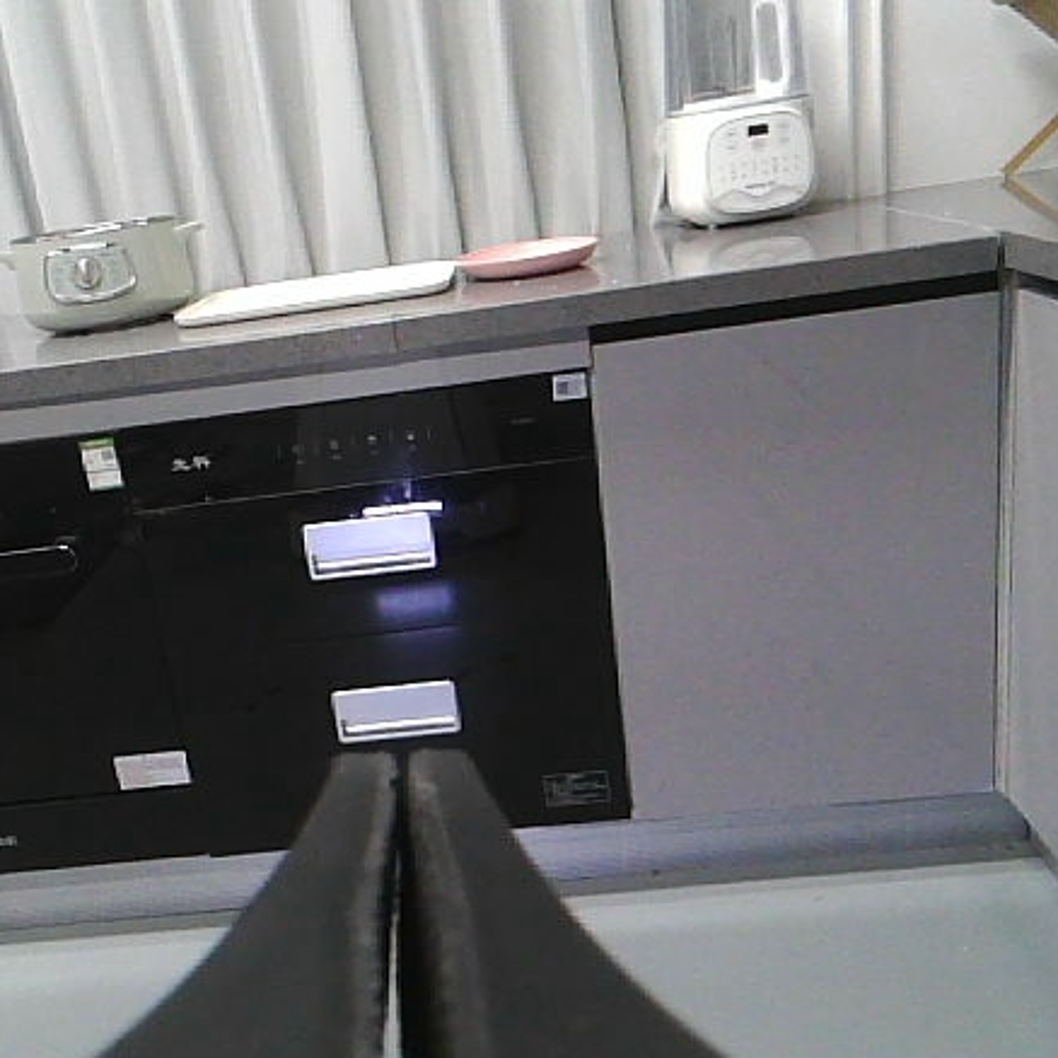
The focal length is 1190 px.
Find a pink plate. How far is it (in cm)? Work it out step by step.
Pixel: (518, 264)
Endpoints: (460, 267), (592, 250)
Size in the image = √((592 - 460)² + (267 - 250)²) = 133 px
Physical size ≈ 17.5 cm
Distance = focal length × physical size / size in the image = 1190 × 17.5 / 133 = 156.6 cm
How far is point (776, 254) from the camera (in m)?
1.43
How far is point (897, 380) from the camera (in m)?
1.40
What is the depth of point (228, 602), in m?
1.56
